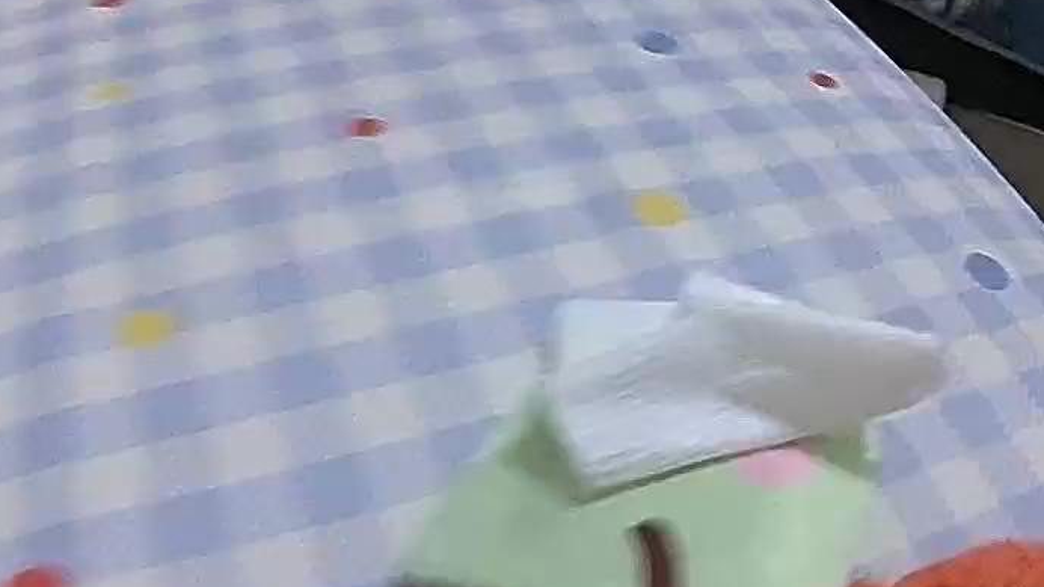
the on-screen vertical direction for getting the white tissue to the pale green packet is down
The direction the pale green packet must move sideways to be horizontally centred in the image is left.
